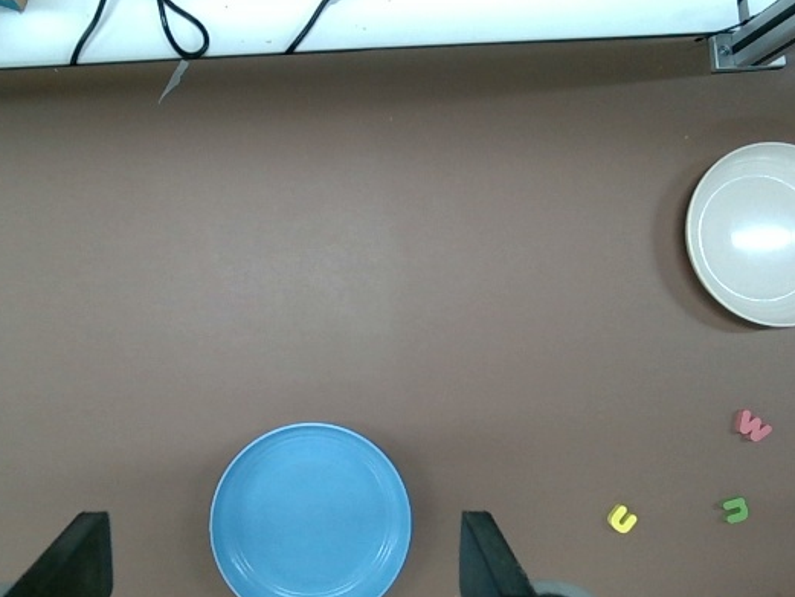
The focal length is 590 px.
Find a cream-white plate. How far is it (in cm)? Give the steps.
Location: (749, 205)
Edge pixels: (747, 147), (747, 319)
Apparent span = 319 - 147 = 172 px
Real span ≈ 18.8 cm
Depth = focal length × real span / apparent span = 590 × 18.8 / 172 = 64.5 cm
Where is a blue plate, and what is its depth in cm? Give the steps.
Location: (312, 513)
Edge pixels: (211, 525), (409, 525)
Apparent span = 409 - 211 = 198 px
Real span ≈ 19.7 cm
Depth = focal length × real span / apparent span = 590 × 19.7 / 198 = 58.7 cm
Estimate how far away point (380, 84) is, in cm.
63.4
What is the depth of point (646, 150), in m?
0.64
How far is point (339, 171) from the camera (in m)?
0.63
